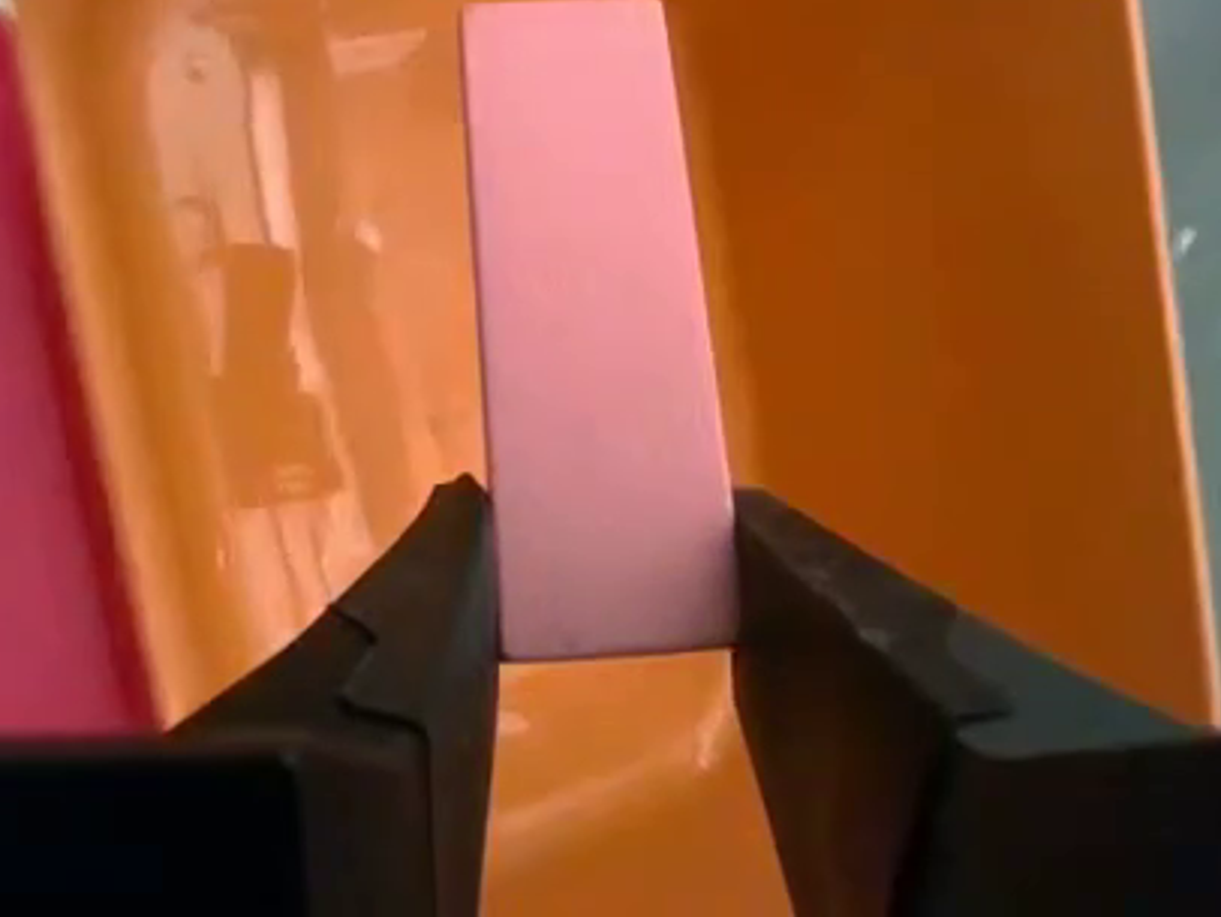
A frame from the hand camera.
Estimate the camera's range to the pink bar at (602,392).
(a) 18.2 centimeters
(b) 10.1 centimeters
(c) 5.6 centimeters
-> b
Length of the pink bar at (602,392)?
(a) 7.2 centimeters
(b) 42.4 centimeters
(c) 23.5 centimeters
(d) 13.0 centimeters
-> a
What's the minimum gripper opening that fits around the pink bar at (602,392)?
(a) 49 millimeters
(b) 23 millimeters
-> b
